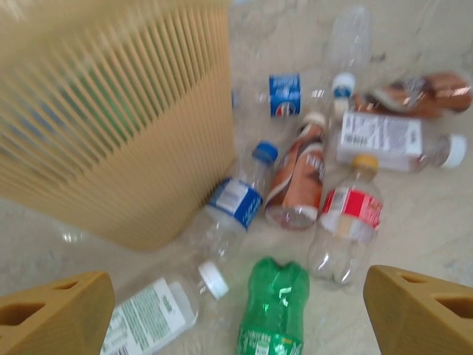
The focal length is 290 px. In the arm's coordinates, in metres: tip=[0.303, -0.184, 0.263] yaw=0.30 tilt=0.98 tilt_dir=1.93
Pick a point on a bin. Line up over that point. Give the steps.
Bin: at (111, 126)
Where the gripper would land: (254, 319)
Offset right in the image ≈ -0.077 m
Offset up in the image ≈ 0.091 m
Image right, in the arm's axes = (cos(yaw), sin(yaw)) = (cos(0.30), sin(0.30)) = (0.955, 0.296)
Image up, in the arm's axes = (-sin(yaw), cos(yaw)) = (-0.296, 0.955)
Move = offset right × image right + offset up × image up = -0.077 × (0.955, 0.296) + 0.091 × (-0.296, 0.955) = (-0.100, 0.064) m
Goal = tip + move = (0.303, -0.184) + (-0.100, 0.064) = (0.203, -0.120) m
Length of the move = √((-0.100)² + 0.064²) = 0.119 m
Lined up to begin with (within 0.02 m)? 0.119 ≥ 0.02, so no
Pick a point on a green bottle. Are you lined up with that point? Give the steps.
Green bottle: at (274, 303)
Where the gripper would land: (254, 319)
Offset right in the image ≈ 0.019 m
Offset up in the image ≈ 0.013 m
Image right, in the arm's axes = (cos(yaw), sin(yaw)) = (cos(0.30), sin(0.30)) = (0.955, 0.296)
Image up, in the arm's axes = (-sin(yaw), cos(yaw)) = (-0.296, 0.955)
Move = offset right × image right + offset up × image up = 0.019 × (0.955, 0.296) + 0.013 × (-0.296, 0.955) = (0.014, 0.018) m
Goal = tip + move = (0.303, -0.184) + (0.014, 0.018) = (0.317, -0.166) m
Length of the move = √(0.014² + 0.018²) = 0.023 m
Lined up (within 0.02 m)? 0.023 ≥ 0.02, so no
